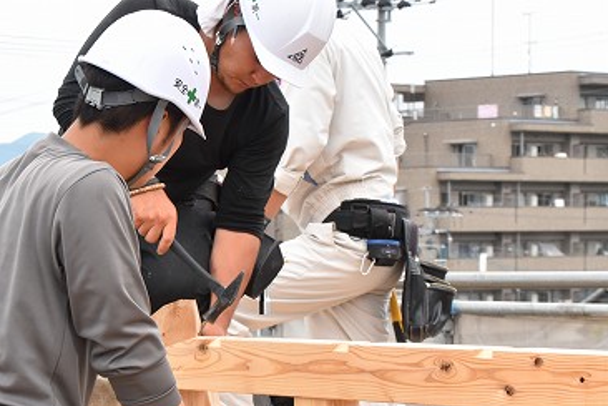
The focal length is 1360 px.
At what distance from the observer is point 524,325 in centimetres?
667

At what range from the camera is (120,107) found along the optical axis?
285 centimetres

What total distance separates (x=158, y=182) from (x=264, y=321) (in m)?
1.64

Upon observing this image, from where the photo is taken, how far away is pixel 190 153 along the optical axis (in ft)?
14.1

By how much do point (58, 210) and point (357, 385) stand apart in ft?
4.71

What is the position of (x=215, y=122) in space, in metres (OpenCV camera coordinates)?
(-0.28, -0.25, 4.22)

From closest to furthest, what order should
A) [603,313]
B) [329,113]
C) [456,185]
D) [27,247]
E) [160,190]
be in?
[27,247]
[160,190]
[329,113]
[603,313]
[456,185]

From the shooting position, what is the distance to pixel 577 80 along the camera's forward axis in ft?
249

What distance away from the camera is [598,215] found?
7506cm

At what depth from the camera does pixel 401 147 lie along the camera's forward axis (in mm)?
5881

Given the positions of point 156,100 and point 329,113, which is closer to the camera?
point 156,100

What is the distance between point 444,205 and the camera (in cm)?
6722

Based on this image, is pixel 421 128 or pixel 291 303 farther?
pixel 421 128

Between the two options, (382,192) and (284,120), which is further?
(382,192)

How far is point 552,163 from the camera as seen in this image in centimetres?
7407

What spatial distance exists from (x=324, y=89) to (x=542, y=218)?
68.5 meters

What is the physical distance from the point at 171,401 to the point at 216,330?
5.25 ft

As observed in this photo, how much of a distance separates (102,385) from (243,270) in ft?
2.95

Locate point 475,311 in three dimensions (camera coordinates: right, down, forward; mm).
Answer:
(856, 542, 6756)

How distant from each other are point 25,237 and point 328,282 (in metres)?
2.84

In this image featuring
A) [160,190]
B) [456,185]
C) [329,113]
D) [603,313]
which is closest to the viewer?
[160,190]

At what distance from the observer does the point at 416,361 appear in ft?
12.7

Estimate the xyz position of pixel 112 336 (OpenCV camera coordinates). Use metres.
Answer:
(-0.39, 0.27, 2.72)
